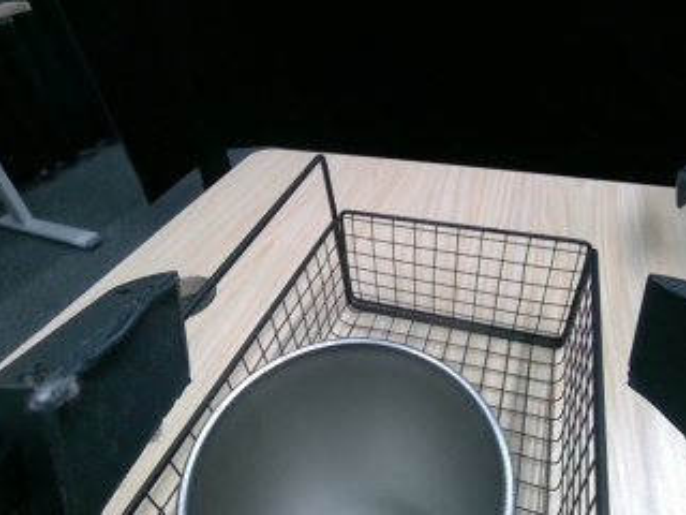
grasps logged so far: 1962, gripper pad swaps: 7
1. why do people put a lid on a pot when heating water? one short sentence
It keeps the heat in so the water boils sooner.
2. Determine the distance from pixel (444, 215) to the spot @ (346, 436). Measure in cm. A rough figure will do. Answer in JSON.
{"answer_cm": 28}
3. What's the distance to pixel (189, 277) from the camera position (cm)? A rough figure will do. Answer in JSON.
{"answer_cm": 38}
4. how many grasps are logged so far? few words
1962 grasps
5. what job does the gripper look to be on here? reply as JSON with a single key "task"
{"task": "moving a round metal-rimmed item into or out of a wire container"}
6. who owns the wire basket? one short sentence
Can't tell who owns it from the photo.
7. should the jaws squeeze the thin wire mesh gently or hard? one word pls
Gently
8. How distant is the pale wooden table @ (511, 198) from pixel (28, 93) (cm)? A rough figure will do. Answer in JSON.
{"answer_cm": 235}
